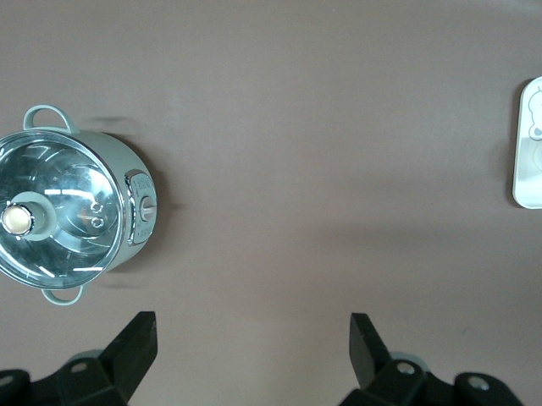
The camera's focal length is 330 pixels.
| the point at column 485, row 181 depth estimate | 22.6 inches |
| sensor-to-point at column 172, row 19 distance | 21.8 inches |
| the point at column 295, row 61 depth (from camera) | 21.9 inches |
| measured depth of the point at column 362, row 195 | 23.1 inches |
| the point at column 408, row 309 depth value | 24.3 inches |
| camera depth of the point at column 452, row 121 | 22.0 inches |
